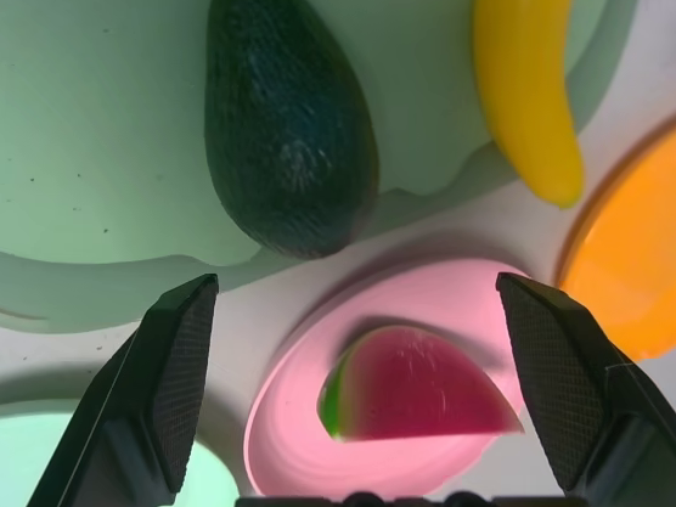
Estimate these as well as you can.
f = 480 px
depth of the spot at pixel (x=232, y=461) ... 0.269 m
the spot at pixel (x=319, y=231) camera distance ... 0.159 m
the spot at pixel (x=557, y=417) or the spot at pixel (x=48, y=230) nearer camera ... the spot at pixel (x=557, y=417)
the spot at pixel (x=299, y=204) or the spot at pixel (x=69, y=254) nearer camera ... the spot at pixel (x=299, y=204)
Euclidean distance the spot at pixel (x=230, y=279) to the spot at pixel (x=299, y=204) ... 0.079 m
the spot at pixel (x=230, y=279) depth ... 0.217 m
